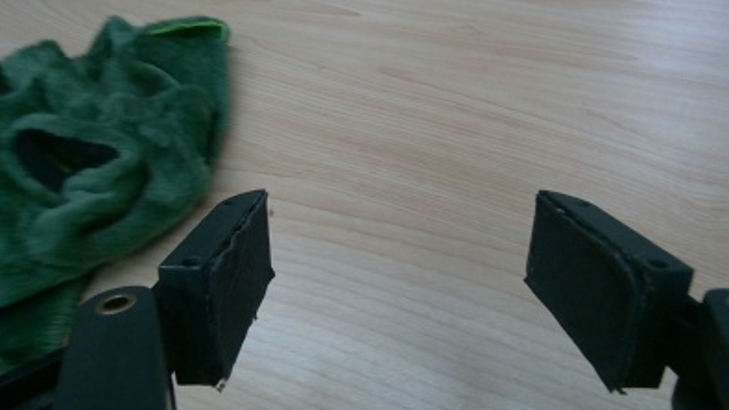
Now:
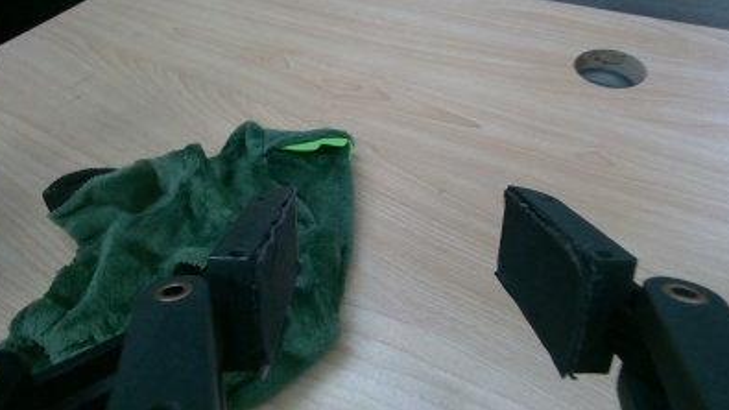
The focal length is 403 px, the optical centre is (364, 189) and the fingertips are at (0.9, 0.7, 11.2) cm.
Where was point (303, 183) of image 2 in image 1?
[170, 58]
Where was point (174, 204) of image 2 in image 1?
[25, 95]
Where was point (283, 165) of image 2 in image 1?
[150, 47]
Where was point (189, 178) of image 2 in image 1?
[42, 71]
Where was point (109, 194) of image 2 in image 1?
out of view
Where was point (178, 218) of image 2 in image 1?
[28, 107]
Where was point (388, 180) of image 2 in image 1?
[268, 64]
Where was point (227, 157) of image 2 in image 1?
[93, 58]
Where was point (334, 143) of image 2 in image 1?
[205, 24]
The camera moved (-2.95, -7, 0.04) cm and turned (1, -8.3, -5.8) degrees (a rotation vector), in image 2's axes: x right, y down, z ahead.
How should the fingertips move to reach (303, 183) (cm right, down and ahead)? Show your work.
Same point in image 1: (170, 58)
Lens distortion: small
Corrected for the turn = (170, 58) rotated by (-1, 8.3, 5.8) degrees = (251, 58)
Disparity in y = 58 - 183 = -125 px
Pixels from centre = 58 - 189 = -131 px
Depth = (focal length * move down - pixels from centre * move ahead) / disparity = (403 * (-7) - (-131) * 0.04) / (-125) = (-2821 - (-5.24)) / (-125) = -2815.76 / (-125) = 22.5 cm
Right of the camera = (x - centre x) * depth / focal length = (303 - 364) * 22.5 / 403 = -3.4 cm
Down from the camera = (y - centre y) * depth / focal length = (183 - 189) * 22.5 / 403 = -0.3 cm
Offset = (right, down, depth) - fingertips = (-3.4, -0.3, 22.5) - (0.9, 0.7, 11.2) = (-4.3, -1.0, 11.3) cm
Is that point where the fingertips would close? no
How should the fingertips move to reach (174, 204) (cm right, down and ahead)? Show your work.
Same point in image 1: (25, 95)
Lens distortion: small
Corrected for the turn = (25, 95) rotated by (-1, 8.3, 5.8) degrees = (125, 84)
Disparity in y = 84 - 204 = -120 px
Pixels from centre = 84 - 189 = -105 px
Depth = (focal length * move down - pixels from centre * move ahead) / disparity = (403 * (-7) - (-105) * 0.04) / (-120) = (-2821 - (-4.2)) / (-120) = -2816.8 / (-120) = 23.5 cm
Right of the camera = (x - centre x) * depth / focal length = (174 - 364) * 23.5 / 403 = -11.1 cm
Down from the camera = (y - centre y) * depth / focal length = (204 - 189) * 23.5 / 403 = 0.9 cm
Offset = (right, down, depth) - fingertips = (-11.1, 0.9, 23.5) - (0.9, 0.7, 11.2) = (-12.0, 0.2, 12.3) cm
Is that point where the fingertips would close? no
